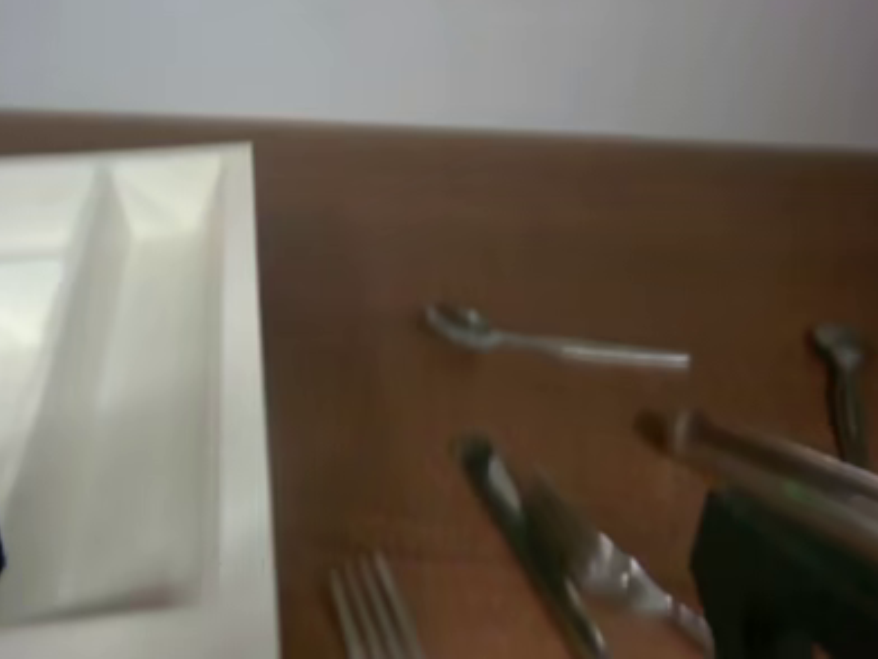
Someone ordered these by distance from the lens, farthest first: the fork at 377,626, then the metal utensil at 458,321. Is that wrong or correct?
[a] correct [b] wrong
[b] wrong
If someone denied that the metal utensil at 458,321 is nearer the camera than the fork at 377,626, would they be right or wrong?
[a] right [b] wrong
[a] right
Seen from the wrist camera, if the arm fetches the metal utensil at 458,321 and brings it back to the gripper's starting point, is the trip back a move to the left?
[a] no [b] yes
[b] yes
